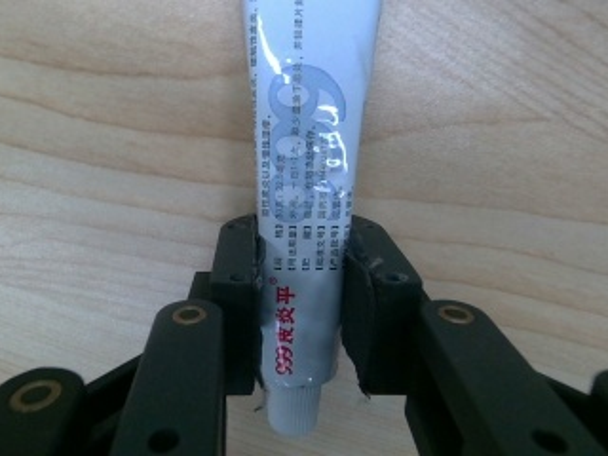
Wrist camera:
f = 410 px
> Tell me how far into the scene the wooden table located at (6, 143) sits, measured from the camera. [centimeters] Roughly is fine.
9 centimeters, roughly.
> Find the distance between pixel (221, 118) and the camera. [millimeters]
That's 96 millimeters.
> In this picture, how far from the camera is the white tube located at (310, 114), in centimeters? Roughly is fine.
The depth is 7 centimeters.
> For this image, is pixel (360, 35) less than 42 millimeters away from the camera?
nope
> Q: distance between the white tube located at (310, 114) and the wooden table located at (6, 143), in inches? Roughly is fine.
The distance is about 3 inches.
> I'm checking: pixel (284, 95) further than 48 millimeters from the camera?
yep
